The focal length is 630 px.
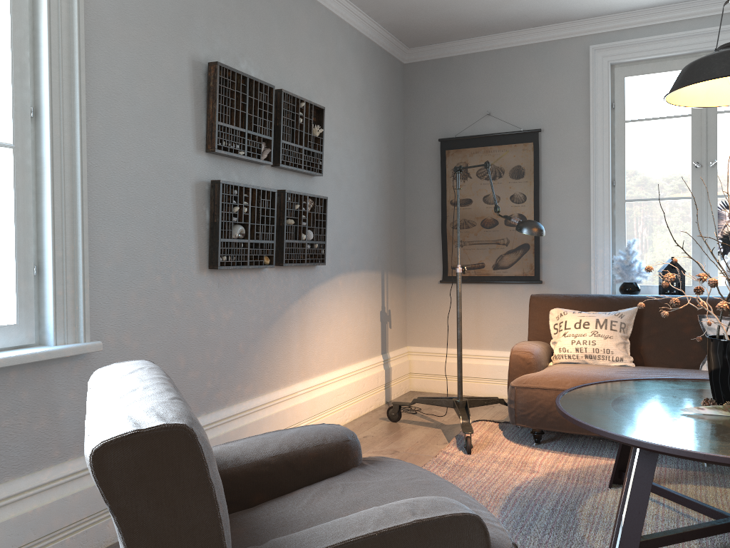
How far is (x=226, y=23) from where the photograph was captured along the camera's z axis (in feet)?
10.1

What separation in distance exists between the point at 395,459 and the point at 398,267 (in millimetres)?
3114

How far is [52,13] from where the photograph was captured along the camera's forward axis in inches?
86.5

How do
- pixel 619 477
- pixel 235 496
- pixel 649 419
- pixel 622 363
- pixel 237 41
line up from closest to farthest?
pixel 235 496 → pixel 649 419 → pixel 619 477 → pixel 237 41 → pixel 622 363

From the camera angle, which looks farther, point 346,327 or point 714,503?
point 346,327

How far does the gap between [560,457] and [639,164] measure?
223 cm

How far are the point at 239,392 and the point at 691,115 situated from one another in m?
3.47

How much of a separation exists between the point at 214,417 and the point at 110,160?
1264 millimetres

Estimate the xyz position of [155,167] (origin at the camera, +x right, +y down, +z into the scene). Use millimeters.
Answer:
(-881, -430, 2653)

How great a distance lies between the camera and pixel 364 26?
441 centimetres

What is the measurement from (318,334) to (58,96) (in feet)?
6.86

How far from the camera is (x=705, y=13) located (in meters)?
4.18

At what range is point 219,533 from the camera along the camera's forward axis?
3.59 feet

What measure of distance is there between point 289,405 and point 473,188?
2293 mm

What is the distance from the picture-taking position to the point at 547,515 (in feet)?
8.30

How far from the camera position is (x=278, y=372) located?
3.48 m

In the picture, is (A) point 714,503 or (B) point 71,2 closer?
(B) point 71,2

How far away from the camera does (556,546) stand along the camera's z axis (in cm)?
229

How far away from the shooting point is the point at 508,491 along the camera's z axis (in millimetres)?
2771

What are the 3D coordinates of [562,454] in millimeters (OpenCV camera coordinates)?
(1053, 984, 3364)

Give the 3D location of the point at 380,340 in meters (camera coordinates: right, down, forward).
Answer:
(0.11, 0.53, 4.70)

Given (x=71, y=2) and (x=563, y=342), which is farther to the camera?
(x=563, y=342)

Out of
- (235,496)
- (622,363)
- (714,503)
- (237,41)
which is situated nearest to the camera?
(235,496)
